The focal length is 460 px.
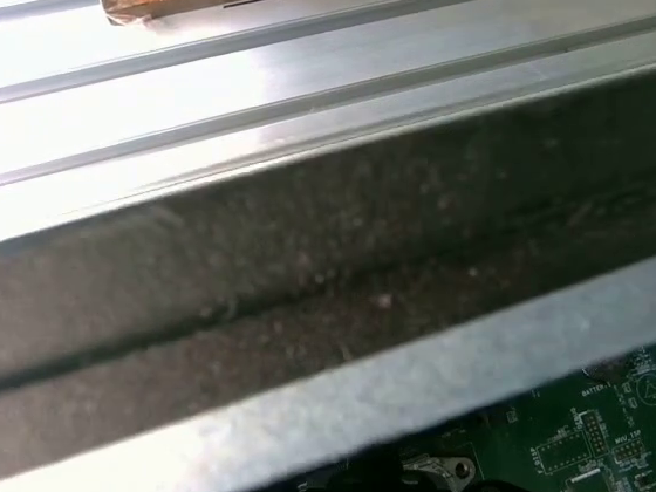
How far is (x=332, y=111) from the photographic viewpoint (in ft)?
0.717

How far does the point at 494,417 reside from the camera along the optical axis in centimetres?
17.2

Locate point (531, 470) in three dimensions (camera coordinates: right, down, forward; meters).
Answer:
(0.077, 0.085, 0.169)

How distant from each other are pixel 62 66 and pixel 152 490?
0.786 ft

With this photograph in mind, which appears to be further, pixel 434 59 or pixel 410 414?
pixel 434 59

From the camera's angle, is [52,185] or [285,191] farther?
[52,185]

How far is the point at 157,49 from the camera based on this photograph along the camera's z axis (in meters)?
0.219

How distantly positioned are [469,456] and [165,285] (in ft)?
0.566

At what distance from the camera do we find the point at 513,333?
30 mm

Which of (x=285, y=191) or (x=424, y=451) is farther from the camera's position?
(x=424, y=451)

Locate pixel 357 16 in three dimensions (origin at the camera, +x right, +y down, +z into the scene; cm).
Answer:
(1.5, -11.2, 23.0)

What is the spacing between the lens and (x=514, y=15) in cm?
23.5

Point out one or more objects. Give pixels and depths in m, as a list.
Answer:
- case wall (320, 268): 0.028 m

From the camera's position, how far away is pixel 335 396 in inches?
1.11

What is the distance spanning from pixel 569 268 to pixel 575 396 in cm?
17.6

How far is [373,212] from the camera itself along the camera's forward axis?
0.029m

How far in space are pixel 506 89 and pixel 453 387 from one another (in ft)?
0.753

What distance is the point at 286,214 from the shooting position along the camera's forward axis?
28 mm
